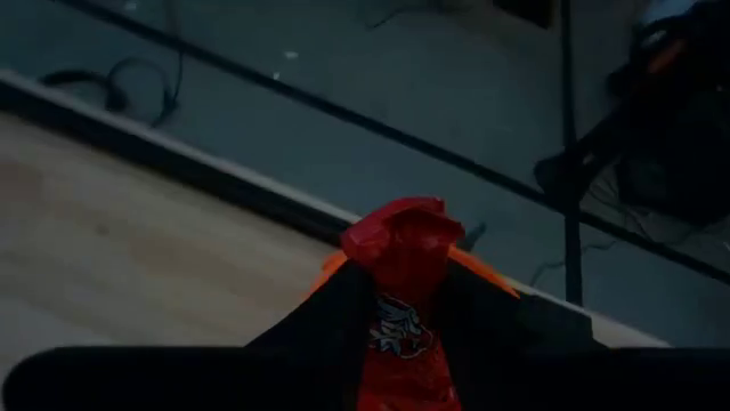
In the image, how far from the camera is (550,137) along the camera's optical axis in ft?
6.115

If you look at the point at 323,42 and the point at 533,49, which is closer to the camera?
the point at 323,42

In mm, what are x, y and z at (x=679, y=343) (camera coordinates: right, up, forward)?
(1207, -522, 1430)

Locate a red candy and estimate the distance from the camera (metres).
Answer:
(398, 284), 0.092 metres

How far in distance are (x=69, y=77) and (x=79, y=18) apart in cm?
34.0

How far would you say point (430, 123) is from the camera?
1694 mm

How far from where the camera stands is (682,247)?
5.517 ft

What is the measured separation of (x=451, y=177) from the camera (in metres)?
1.552

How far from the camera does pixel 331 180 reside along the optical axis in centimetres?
139.3

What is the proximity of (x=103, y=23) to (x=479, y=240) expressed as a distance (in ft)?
5.773

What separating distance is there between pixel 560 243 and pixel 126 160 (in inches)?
61.64

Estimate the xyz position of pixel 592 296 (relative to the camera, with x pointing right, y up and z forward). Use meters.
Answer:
(0.871, -0.341, 1.437)

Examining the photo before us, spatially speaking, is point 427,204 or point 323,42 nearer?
point 427,204

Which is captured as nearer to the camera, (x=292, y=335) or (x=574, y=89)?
(x=292, y=335)

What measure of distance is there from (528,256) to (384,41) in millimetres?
1280

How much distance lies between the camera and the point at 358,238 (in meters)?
0.094

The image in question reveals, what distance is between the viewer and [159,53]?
1504mm

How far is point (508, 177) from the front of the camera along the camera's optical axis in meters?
1.634
